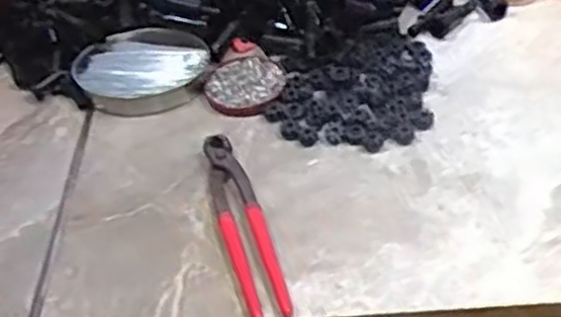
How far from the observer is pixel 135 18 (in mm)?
807

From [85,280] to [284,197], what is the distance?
0.18 metres

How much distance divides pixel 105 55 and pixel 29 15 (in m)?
0.11

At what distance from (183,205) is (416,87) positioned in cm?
25.2

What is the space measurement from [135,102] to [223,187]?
145 mm

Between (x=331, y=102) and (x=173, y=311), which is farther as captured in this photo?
(x=331, y=102)

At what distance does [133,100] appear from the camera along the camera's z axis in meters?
0.75

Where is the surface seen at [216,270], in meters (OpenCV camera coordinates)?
(-0.050, 0.088, 0.609)

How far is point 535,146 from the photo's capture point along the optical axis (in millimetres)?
678

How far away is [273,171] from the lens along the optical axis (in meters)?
0.68

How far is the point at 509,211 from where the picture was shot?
62.7cm

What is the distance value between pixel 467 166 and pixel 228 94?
24.1 cm

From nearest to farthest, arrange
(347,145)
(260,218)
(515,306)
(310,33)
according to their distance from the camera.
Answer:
(515,306) < (260,218) < (347,145) < (310,33)

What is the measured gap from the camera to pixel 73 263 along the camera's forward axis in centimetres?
62.3

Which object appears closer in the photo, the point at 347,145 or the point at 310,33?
the point at 347,145

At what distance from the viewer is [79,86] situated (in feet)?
2.48

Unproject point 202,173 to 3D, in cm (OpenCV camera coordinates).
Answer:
(-6.9, 1.3, 68.3)

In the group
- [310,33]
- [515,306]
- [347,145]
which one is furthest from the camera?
[310,33]

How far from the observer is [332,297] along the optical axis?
0.58 m

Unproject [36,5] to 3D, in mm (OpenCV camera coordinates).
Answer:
(-261, -164, 827)

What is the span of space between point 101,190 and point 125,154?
4.8cm

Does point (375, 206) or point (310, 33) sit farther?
point (310, 33)

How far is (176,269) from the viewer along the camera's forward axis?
61.1cm
